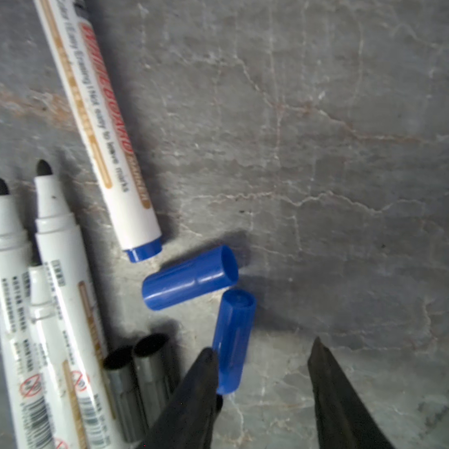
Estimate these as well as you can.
Q1. How far are the pincers' tips from the blue cap near (204, 273)?
A1. 3 centimetres

